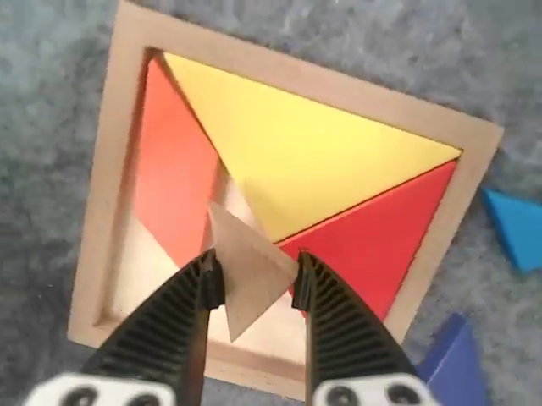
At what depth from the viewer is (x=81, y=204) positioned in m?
0.137

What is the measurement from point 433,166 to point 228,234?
6.6 centimetres

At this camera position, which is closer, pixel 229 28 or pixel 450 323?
pixel 229 28

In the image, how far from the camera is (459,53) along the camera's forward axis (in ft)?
0.389

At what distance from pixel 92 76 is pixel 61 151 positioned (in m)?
0.028

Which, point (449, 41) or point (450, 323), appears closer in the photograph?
point (449, 41)

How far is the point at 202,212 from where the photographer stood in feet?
0.428

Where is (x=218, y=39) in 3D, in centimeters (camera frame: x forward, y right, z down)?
(11.5, -1.4, -4.8)

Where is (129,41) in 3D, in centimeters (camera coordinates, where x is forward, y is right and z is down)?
(11.8, -4.2, -4.8)

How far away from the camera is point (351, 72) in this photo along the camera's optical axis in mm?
122

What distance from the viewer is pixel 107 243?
13.4 centimetres

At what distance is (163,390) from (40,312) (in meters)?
0.104

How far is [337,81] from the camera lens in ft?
0.377

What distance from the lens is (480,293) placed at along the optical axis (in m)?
0.145

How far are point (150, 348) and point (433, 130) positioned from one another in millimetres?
98

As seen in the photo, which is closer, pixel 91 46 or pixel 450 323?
pixel 91 46

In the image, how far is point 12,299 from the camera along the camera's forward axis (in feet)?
0.491

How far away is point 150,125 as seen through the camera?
12.3 cm

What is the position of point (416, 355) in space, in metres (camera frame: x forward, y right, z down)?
(0.154, 0.060, 0.063)

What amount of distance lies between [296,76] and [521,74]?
0.230 ft

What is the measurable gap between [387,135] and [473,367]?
0.321 feet
